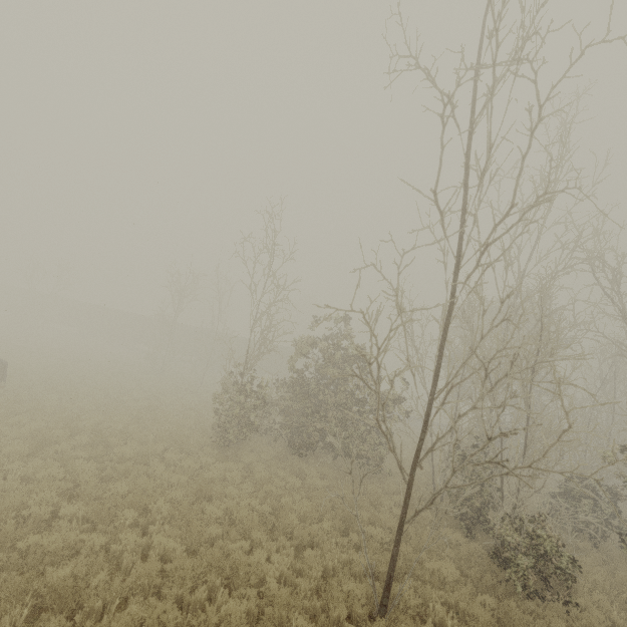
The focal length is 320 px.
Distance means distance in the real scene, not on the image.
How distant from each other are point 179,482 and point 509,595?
9615 millimetres

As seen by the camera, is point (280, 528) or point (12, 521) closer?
point (12, 521)

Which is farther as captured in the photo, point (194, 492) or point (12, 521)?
point (194, 492)

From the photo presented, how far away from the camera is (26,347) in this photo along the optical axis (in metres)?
27.5

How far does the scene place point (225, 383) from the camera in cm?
1488

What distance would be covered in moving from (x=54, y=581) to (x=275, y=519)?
17.6 ft

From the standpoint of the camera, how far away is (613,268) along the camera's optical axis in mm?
11463

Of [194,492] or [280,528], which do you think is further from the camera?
[194,492]

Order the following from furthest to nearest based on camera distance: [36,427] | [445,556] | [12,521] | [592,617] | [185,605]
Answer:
[36,427] → [445,556] → [592,617] → [12,521] → [185,605]

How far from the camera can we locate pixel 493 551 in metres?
9.62

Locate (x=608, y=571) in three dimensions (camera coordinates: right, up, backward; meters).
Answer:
(9.81, -8.60, -10.50)

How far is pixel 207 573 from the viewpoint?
6518mm

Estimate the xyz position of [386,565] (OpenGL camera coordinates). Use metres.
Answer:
(1.83, -6.29, -7.91)

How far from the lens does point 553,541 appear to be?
8.15 m

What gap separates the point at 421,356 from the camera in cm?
1523

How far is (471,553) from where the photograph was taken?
9477 millimetres

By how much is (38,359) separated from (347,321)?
22891 mm

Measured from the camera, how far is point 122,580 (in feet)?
18.8

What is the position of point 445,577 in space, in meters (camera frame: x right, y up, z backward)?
(3.46, -6.91, -8.27)

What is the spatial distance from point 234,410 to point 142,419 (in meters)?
5.09

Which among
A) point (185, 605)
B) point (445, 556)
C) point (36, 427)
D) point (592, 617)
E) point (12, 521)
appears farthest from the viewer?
point (36, 427)
